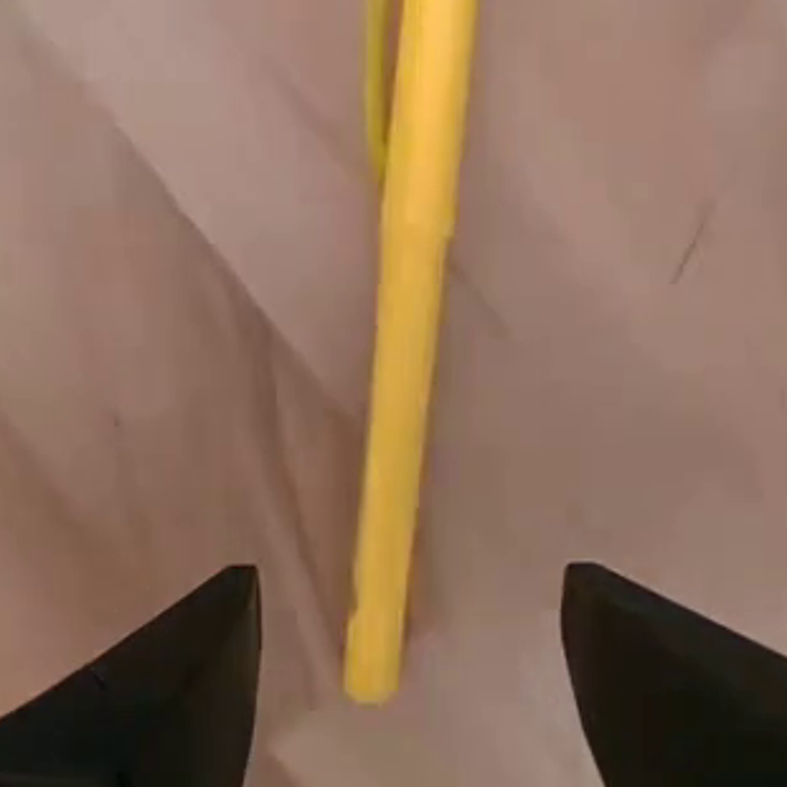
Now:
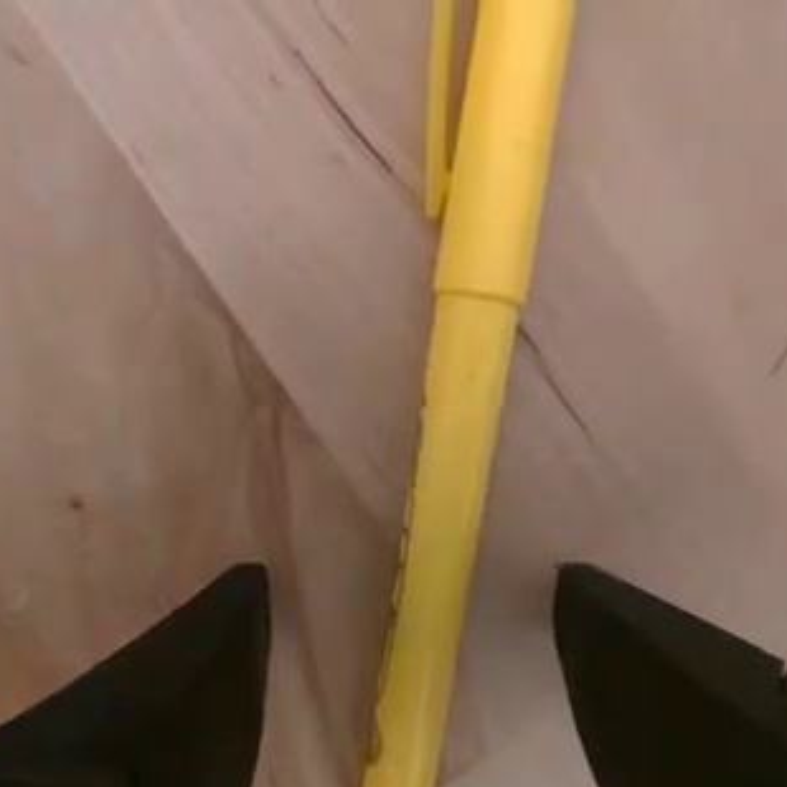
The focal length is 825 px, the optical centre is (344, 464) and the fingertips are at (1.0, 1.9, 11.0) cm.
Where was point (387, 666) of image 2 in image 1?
[359, 528]
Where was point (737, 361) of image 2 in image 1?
[638, 284]
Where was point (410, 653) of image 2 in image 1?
[376, 513]
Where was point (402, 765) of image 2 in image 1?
[375, 608]
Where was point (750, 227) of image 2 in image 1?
[644, 178]
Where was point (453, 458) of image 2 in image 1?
[401, 356]
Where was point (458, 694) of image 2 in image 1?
[420, 549]
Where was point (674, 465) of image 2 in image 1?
[590, 367]
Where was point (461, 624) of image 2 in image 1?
[418, 485]
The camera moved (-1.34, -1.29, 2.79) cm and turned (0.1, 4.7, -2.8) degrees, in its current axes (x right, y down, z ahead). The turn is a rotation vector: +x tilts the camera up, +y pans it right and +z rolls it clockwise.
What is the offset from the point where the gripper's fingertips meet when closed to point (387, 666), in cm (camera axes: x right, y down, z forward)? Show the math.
Match in image 1: (359, 528)
Lens distortion: small
With the camera's turn undone = (359, 528) rotated by (-0.1, -4.7, 2.8) degrees = (288, 529)
Disparity in y = 529 − 666 = -137 px
Pixels from centre = 529 − 464 = 65 px
Depth = (focal length × move down − pixels from centre × move ahead) / disparity = (825 × (-1.29) − 65 × 2.79) / (-137) = (-1064.25 − 181.35) / (-137) = -1245.6 / (-137) = 9.1 cm
Right of the camera = (x − centre x) × depth / focal length = (387 − 344) × 9.1 / 825 = 0.5 cm
Down from the camera = (y − centre y) × depth / focal length = (666 − 464) × 9.1 / 825 = 2.2 cm
From the fingertips = (right, down, depth) − fingertips = (0.5, 2.2, 9.1) − (1.0, 1.9, 11.0) = (-0.5, 0.3, -1.9) cm
Between the fingers? yes
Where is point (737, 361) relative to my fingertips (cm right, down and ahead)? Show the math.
Match in image 1: (638, 284)
Lens distortion: small
With the camera's turn undone = (638, 284) rotated by (-0.1, -4.7, 2.8) degrees = (572, 303)
Disparity in x = 572 − 737 = -165 px
Pixels from centre = 572 − 344 = 228 px
Depth = (focal length × move right − pixels from centre × move ahead) / disparity = (825 × (-1.34) − 228 × 2.79) / (-165) = (-1105.5 − 636.12) / (-165) = -1741.62 / (-165) = 10.6 cm
Right of the camera = (x − centre x) × depth / focal length = (737 − 344) × 10.6 / 825 = 5.0 cm
Down from the camera = (y − centre y) × depth / focal length = (361 − 464) × 10.6 / 825 = -1.3 cm
From the fingertips = (right, down, depth) − fingertips = (5.0, -1.3, 10.6) − (1.0, 1.9, 11.0) = (4.0, -3.2, -0.4) cm
Between the fingers? no
